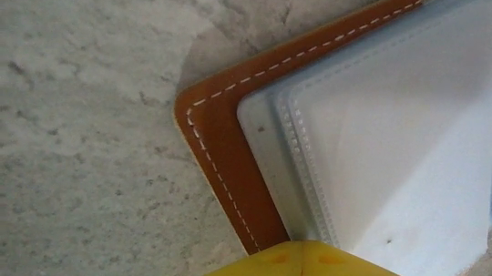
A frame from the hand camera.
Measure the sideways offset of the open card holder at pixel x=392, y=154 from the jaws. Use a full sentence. The horizontal offset in the image from the tool tip to the open card holder at pixel x=392, y=154 is 2.2 centimetres to the right.
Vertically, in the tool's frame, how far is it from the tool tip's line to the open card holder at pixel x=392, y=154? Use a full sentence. Viewed through the wrist-mounted camera, the open card holder at pixel x=392, y=154 is displaced vertically from the gripper's boresight by 2.8 centimetres up.
